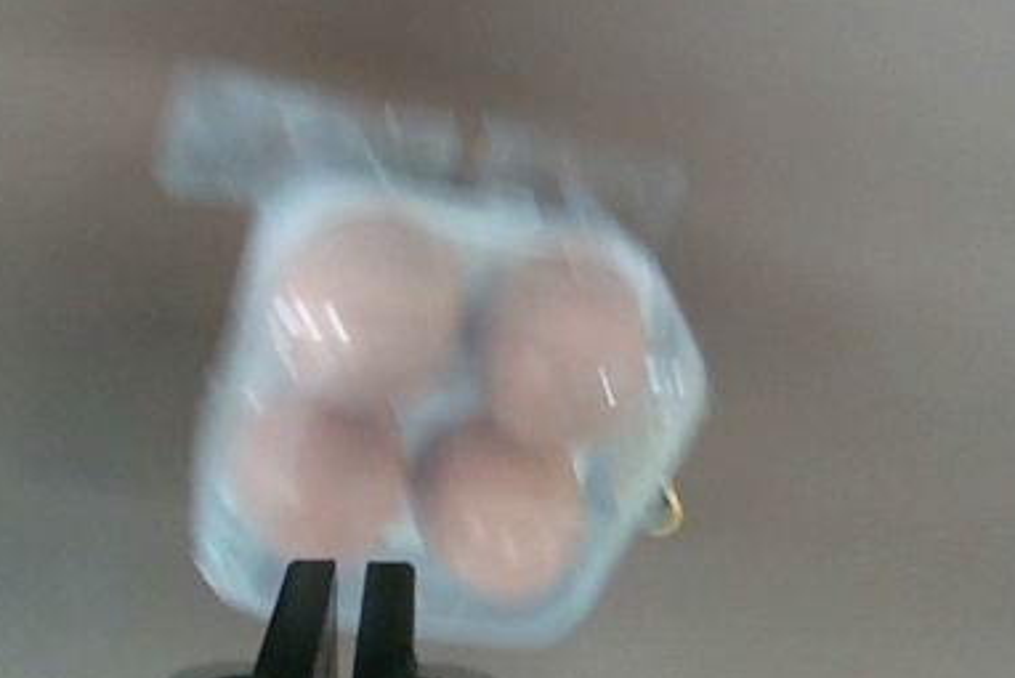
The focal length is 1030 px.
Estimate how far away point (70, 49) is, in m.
0.233
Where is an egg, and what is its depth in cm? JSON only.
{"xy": [498, 509], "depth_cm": 24.4}
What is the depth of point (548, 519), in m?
0.246
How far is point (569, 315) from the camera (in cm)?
24.1
